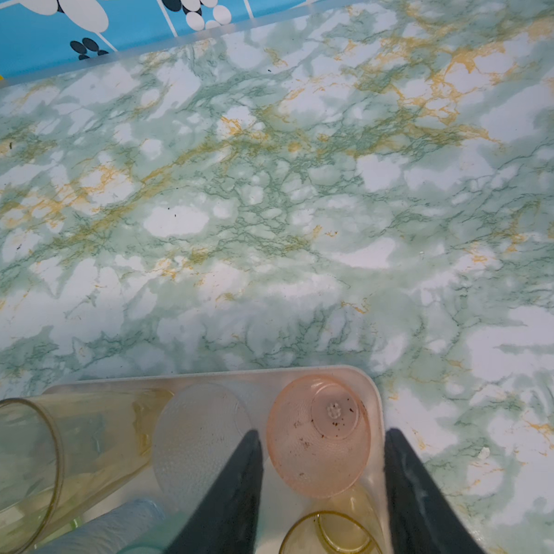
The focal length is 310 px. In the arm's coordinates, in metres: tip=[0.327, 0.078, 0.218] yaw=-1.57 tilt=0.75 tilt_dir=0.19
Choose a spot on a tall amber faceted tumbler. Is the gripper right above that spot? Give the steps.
Tall amber faceted tumbler: at (95, 425)
Where the gripper would land: (350, 397)
Gap right in the picture ≈ -0.175 m
Gap up in the picture ≈ -0.017 m
Picture right, in the arm's axes = (cos(yaw), sin(yaw)) = (cos(-1.57), sin(-1.57)) = (0.001, -1.000)
Picture up, in the arm's axes = (-sin(yaw), cos(yaw)) = (1.000, 0.001)
Move = gap right × picture right + gap up × picture up = -0.175 × (0.001, -1.000) + (-0.017) × (1.000, 0.001) = (-0.017, 0.175) m
Goal = tip + move = (0.327, 0.078) + (-0.017, 0.175) = (0.310, 0.253) m
Distance to move = √((-0.017)² + 0.175²) = 0.176 m
Lined up (within 0.02 m)? 0.176 ≥ 0.02, so no
